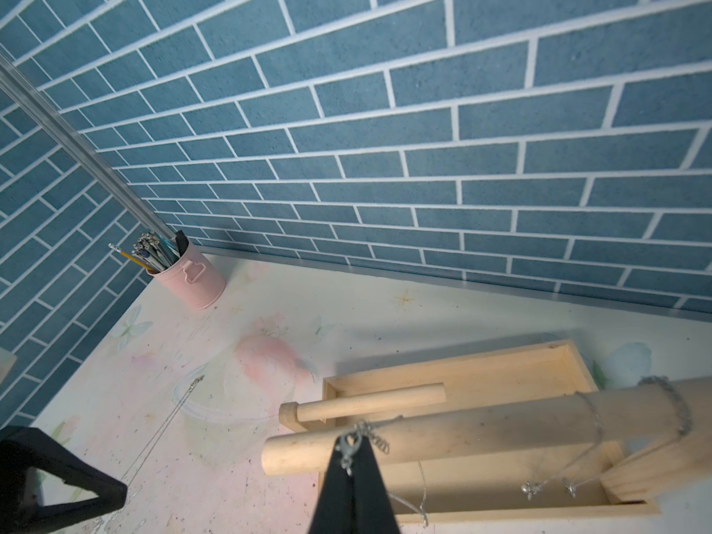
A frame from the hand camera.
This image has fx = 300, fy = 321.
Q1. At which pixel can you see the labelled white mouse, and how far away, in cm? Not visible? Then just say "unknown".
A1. unknown

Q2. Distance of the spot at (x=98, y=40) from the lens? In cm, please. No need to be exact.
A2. Approx. 42 cm

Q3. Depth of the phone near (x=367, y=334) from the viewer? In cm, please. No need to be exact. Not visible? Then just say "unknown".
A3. unknown

